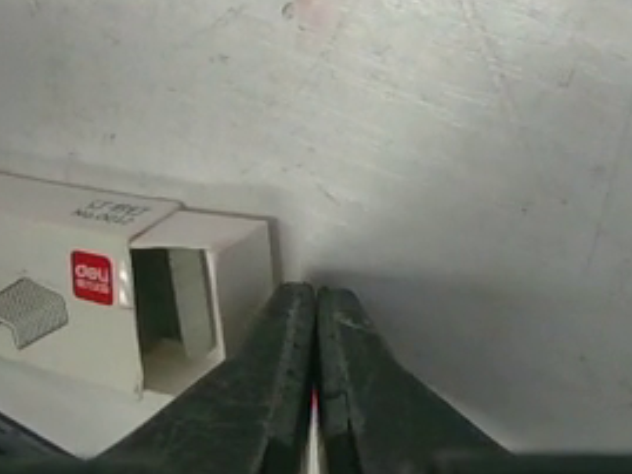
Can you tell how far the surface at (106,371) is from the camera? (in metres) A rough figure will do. It's roughly 0.16 metres from the lens.
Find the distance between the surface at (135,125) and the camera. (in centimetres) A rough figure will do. 15 centimetres.
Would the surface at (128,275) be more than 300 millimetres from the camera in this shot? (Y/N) N
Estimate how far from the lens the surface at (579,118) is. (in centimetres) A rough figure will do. Approximately 12 centimetres.
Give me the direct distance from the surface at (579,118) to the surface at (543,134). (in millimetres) roughly 5 millimetres
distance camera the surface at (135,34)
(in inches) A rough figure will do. I'd estimate 6 inches.
